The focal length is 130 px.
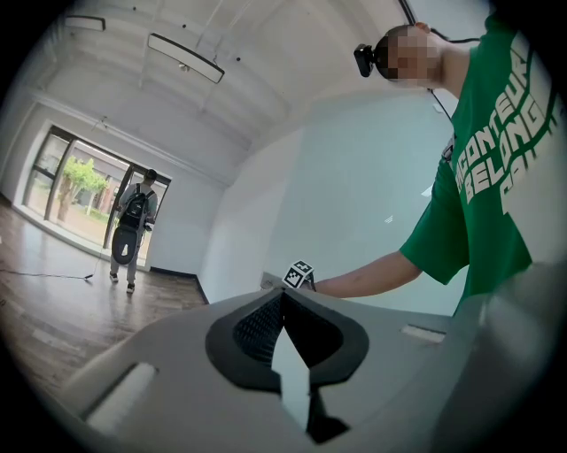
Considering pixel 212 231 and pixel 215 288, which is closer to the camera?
pixel 215 288

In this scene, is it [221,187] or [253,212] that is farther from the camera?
[221,187]

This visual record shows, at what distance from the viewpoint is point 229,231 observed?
5.417 feet

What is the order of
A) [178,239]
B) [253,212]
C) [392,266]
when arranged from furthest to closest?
[178,239] > [253,212] > [392,266]

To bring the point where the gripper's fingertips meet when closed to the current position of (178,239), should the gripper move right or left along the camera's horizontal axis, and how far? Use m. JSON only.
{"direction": "left", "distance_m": 1.812}

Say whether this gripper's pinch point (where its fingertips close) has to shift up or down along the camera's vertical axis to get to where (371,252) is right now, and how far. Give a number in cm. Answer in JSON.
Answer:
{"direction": "down", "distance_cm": 8.9}

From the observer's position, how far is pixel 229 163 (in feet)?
7.688

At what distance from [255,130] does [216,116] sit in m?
0.830

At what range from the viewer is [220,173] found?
2230 mm

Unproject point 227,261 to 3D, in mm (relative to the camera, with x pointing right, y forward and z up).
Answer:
(-652, 1455, -455)

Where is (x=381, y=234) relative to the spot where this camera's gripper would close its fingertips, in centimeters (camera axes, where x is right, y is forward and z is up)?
(45.5, 43.5, -0.5)

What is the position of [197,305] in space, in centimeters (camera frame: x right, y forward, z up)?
(-116.1, 144.4, -112.6)

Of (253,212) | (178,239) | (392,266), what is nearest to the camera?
(392,266)

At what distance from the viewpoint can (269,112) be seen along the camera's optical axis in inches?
74.52

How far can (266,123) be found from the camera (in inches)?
83.34

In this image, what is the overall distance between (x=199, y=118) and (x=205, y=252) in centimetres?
253.2

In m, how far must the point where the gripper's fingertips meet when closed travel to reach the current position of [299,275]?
0.310

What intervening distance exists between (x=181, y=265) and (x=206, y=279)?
69.9 cm

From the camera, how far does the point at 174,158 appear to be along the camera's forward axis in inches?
66.21

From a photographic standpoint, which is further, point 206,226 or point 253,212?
point 206,226

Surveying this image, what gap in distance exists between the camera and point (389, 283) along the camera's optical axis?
265mm

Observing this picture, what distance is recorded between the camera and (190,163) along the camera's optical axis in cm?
184.4

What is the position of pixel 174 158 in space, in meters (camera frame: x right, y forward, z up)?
(-1.741, 1.677, 1.030)

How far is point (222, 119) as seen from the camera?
6.850ft

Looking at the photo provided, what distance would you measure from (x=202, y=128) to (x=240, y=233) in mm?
2191

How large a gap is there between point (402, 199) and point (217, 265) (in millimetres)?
1943

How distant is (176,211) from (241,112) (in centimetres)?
207.0
